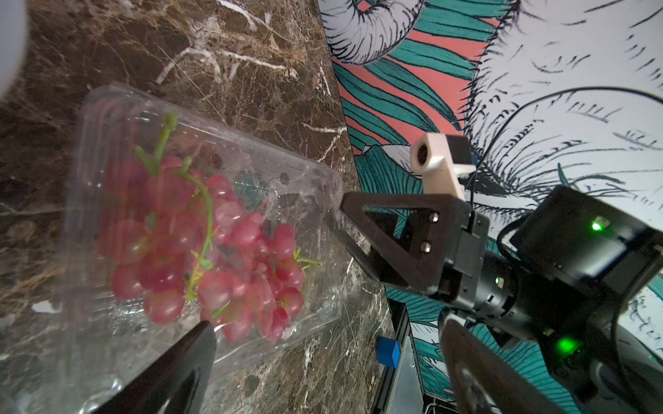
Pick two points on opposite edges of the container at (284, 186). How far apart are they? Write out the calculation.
Actual span ≈ 28.0 cm
Edges: (62, 246), (344, 264)
Span in the image = √((344 − 62)² + (264 − 246)²) = 283 px
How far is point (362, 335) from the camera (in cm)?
37.6
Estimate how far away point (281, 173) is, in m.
0.255
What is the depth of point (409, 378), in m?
0.541
